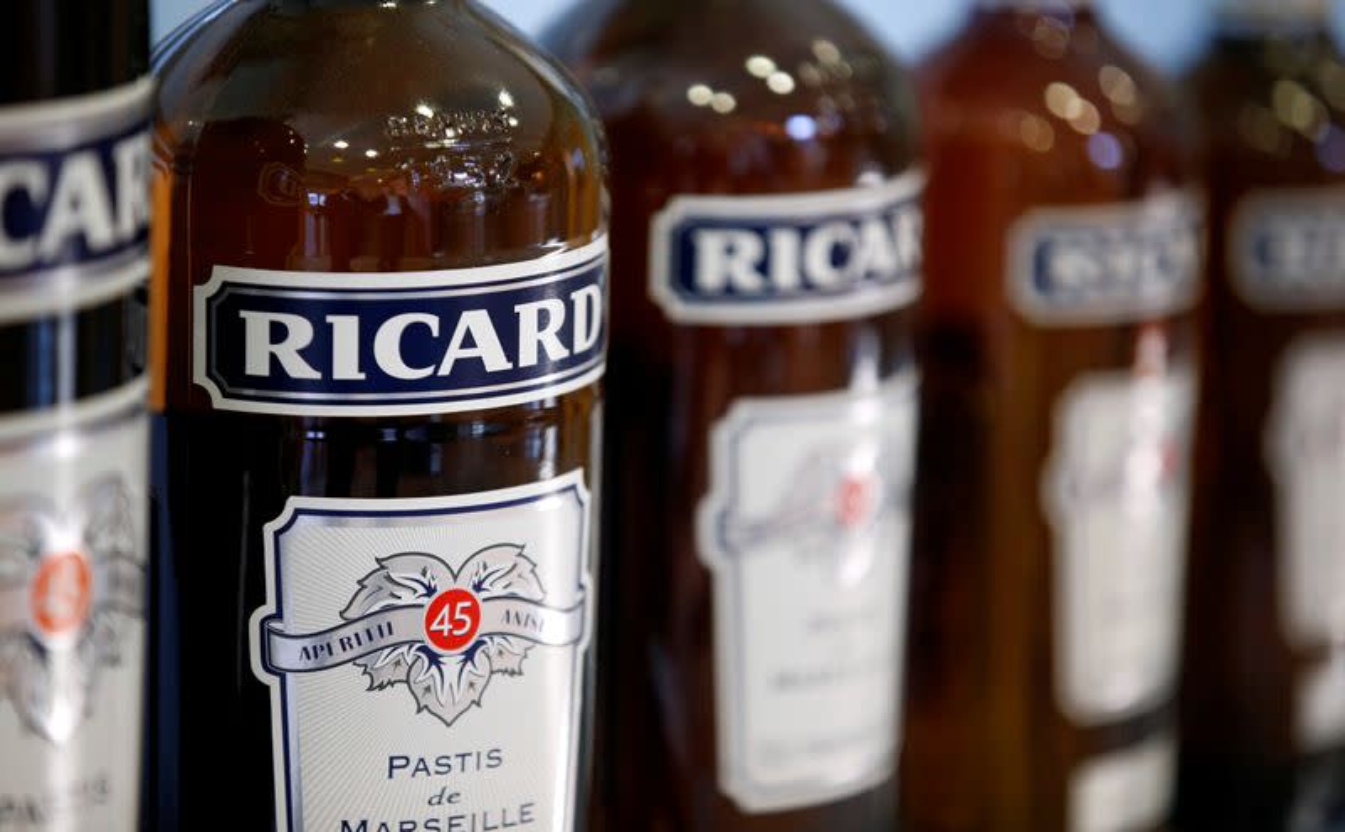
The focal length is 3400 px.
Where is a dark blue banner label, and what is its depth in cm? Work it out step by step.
Position in the image: (402, 337)
Edge pixels: (194, 350), (604, 326)
Apparent size = sqrt((604 - 194)**2 + (350 - 326)**2) = 411 px
Actual size ~ 8.1 cm
Depth = focal length * actual size / apparent size = 3400 * 8.1 / 411 = 67.0 cm
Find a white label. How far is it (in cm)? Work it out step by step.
Position in the image: (811, 590)
Edge pixels: (797, 805), (821, 395)
Apparent size = sqrt((821 - 797)**2 + (805 - 395)**2) = 411 px
Actual size ~ 9.6 cm
Depth = focal length * actual size / apparent size = 3400 * 9.6 / 411 = 79.4 cm
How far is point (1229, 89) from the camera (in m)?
1.002
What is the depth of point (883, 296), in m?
0.792
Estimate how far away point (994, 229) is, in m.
0.883
